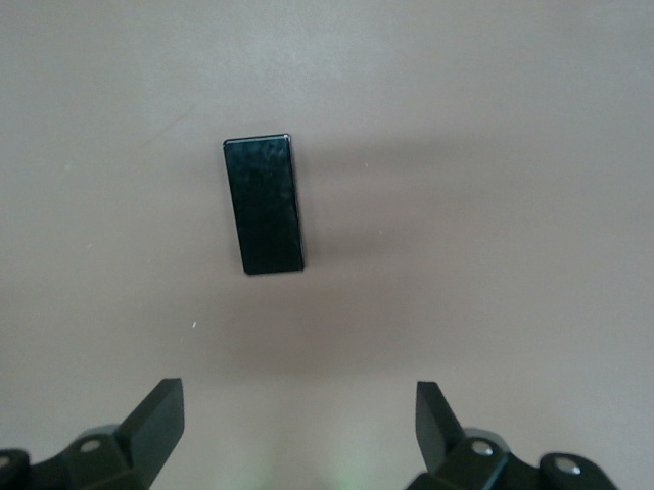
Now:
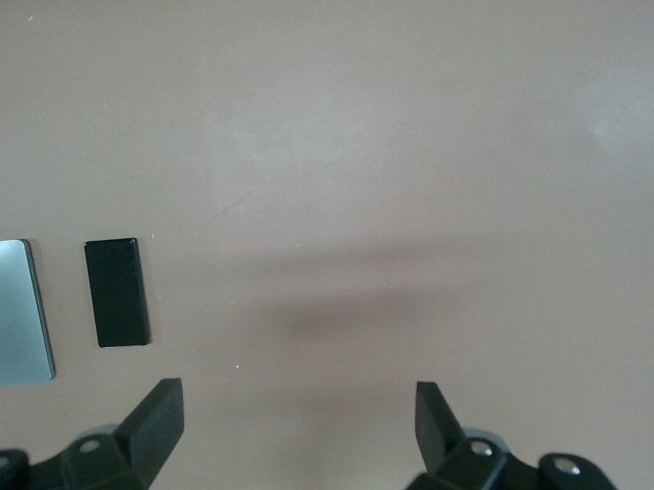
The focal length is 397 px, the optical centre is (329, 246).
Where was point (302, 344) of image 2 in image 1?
[271, 299]
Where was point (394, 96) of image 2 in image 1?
out of view
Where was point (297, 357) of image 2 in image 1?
[266, 314]
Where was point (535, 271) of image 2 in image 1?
[562, 212]
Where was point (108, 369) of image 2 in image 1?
[41, 328]
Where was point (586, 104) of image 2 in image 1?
out of view
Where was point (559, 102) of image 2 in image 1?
out of view
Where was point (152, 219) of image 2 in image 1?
[66, 145]
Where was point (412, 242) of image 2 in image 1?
[408, 175]
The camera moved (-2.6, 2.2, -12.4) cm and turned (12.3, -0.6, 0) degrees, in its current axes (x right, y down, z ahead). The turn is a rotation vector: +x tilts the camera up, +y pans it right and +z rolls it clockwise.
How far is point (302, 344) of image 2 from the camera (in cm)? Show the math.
Same point in image 1: (271, 299)
Lens distortion: small
With the camera's turn undone = (271, 299) rotated by (-12.3, 0.6, 0) degrees = (272, 390)
Shift in y = 390 - 344 = 46 px
Pixels from centre = 390 - 246 = 144 px
Depth = (focal length * move down - pixels from centre * move ahead) / shift = (397 * 2.2 - 144 * (-12.4)) / 46 = (873.4 - (-1785.6)) / 46 = 2659 / 46 = 57.8 cm
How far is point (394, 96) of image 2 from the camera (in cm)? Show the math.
Same point in image 1: out of view, so can't triangulate
Depth by eye: about 54.6 cm
